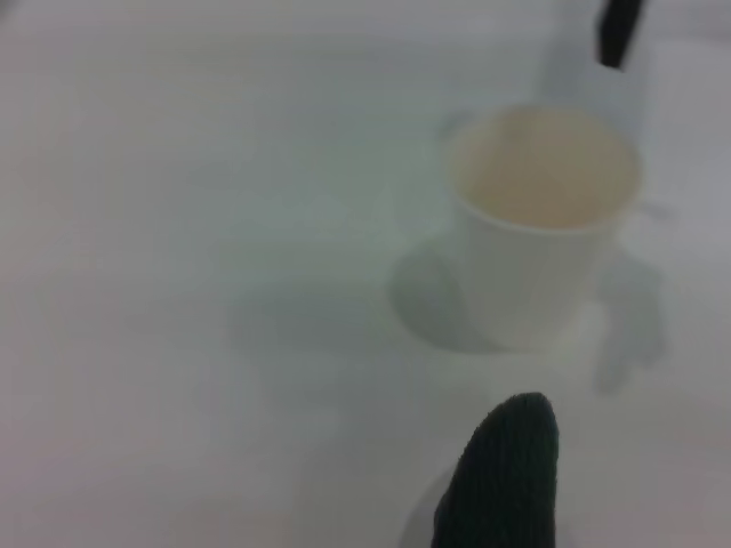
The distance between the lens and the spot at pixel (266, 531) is 9.9 inches.
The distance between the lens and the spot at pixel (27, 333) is 12.6 inches.
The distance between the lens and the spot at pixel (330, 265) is 13.3 inches.
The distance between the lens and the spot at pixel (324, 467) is 10.5 inches.
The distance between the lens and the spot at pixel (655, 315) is 12.1 inches.
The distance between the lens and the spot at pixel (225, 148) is 15.9 inches.
